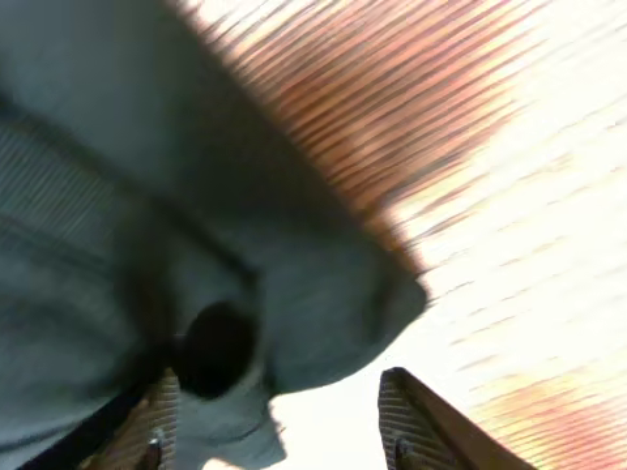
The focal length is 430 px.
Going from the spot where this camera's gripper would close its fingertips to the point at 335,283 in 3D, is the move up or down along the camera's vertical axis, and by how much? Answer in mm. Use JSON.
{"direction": "up", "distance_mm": 20}

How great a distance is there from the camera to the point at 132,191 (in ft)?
0.35

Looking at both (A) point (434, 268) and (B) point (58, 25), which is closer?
(B) point (58, 25)

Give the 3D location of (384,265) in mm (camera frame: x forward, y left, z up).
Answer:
(123, -20, -9)

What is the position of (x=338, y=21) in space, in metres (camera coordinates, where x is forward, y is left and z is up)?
(0.096, -0.006, 0.048)

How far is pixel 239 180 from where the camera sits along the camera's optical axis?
11.0 cm

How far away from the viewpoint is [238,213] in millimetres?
113

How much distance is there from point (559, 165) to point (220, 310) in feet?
0.33

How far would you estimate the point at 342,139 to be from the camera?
10.8cm

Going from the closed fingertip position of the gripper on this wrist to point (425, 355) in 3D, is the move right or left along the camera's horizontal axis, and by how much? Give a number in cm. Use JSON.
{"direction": "right", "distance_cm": 4.4}

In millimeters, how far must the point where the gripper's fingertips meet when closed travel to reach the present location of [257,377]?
40

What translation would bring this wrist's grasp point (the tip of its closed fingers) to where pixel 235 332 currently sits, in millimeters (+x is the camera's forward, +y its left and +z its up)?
(32, 15, 5)

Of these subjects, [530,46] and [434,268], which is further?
[434,268]

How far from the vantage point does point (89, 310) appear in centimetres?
11.5

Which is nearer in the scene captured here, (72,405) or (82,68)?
(82,68)

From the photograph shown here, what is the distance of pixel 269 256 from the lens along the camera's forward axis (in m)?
0.12

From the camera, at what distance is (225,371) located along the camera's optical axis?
128 mm

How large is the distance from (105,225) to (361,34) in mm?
80

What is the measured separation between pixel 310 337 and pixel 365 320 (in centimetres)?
1.7

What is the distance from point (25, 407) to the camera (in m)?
0.12

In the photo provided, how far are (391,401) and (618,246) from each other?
8.4 cm

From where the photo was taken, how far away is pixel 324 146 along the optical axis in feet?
0.35

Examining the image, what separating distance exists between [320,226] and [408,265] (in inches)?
1.13

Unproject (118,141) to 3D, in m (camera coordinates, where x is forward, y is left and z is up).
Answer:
(0.101, 0.049, 0.023)
